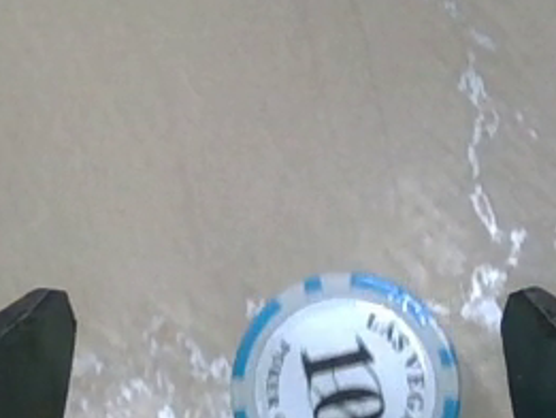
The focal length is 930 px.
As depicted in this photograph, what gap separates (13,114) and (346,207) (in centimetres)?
10.3

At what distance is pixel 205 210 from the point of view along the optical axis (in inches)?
9.70

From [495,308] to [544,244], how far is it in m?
0.02

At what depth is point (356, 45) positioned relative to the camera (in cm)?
24.5

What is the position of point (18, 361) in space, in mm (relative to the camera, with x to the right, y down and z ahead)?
(-34, 20, 120)

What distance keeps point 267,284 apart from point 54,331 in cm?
10.4

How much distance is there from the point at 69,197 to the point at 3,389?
14.7 cm

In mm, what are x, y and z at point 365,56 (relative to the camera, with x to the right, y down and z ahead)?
(23, -40, 244)

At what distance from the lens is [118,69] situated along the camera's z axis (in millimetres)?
262

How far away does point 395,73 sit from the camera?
24.0 cm

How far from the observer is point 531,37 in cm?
23.3

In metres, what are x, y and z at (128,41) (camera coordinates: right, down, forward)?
(-0.042, -0.047, 0.264)

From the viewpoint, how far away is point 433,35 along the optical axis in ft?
0.79

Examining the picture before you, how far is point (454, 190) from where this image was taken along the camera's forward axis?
0.23 metres

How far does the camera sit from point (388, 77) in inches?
9.48

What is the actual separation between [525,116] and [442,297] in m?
0.05

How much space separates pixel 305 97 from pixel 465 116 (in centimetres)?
4.2

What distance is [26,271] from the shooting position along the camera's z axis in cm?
25.7
